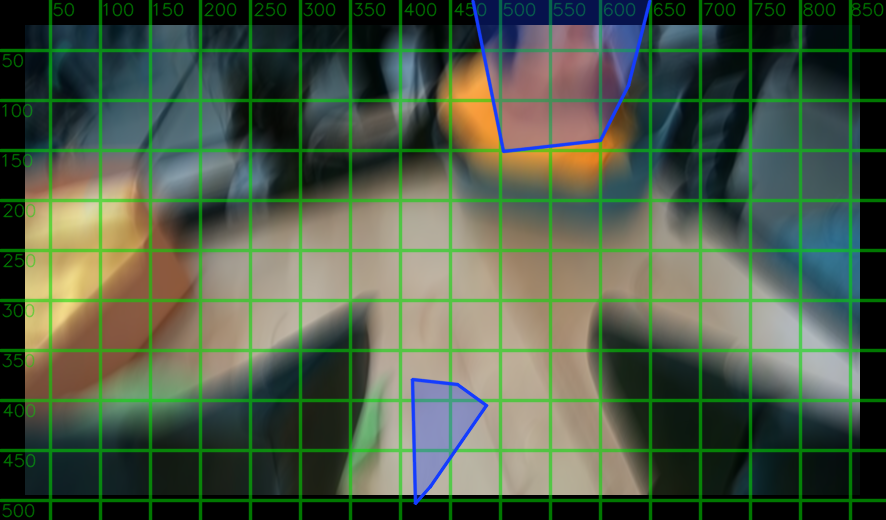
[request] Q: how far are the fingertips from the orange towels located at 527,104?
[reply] Estimated at 12.5 inches.
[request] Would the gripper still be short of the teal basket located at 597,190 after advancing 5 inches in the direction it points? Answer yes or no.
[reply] Yes.
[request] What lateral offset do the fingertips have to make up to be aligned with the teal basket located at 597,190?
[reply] About 4.5 inches right, I think.
